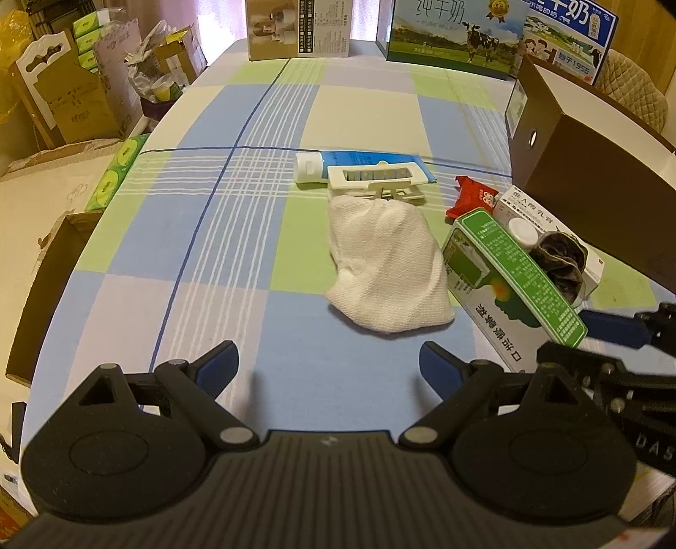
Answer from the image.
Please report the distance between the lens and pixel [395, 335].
The z-distance from the camera to pixel [395, 335] is 206 millimetres.
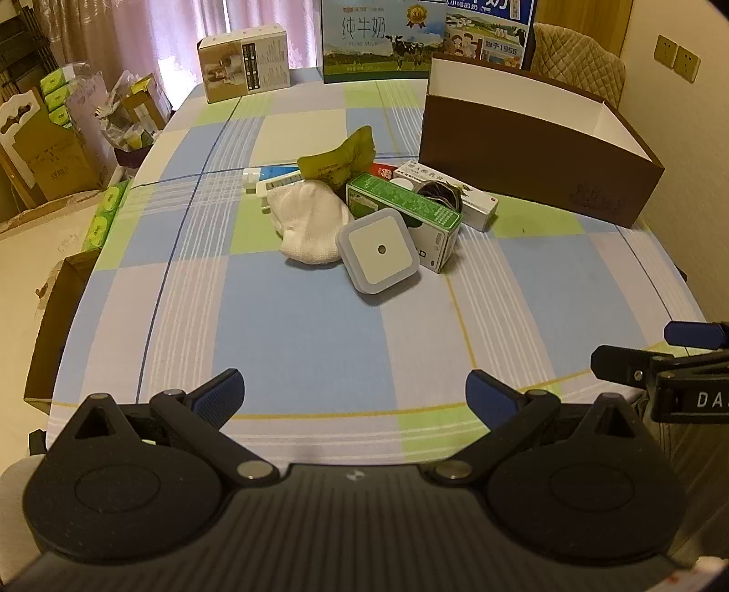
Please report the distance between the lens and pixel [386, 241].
The z-distance from the camera to pixel [386, 241] is 296 millimetres.
